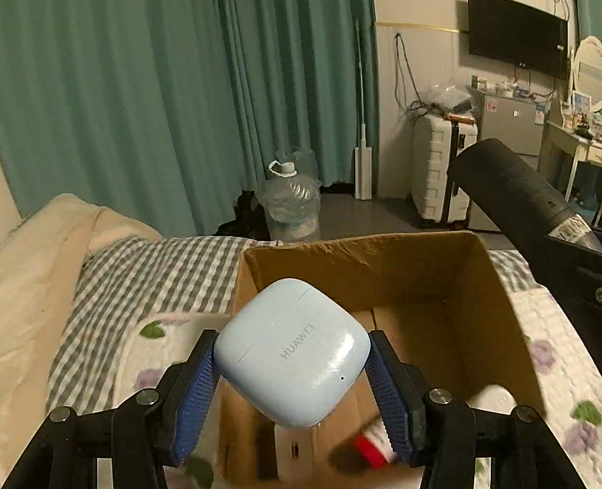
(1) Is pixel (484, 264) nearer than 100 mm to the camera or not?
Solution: No
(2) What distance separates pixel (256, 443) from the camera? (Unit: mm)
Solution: Approx. 216 mm
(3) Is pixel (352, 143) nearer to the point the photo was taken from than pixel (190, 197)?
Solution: No
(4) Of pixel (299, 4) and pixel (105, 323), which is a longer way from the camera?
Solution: Pixel (299, 4)
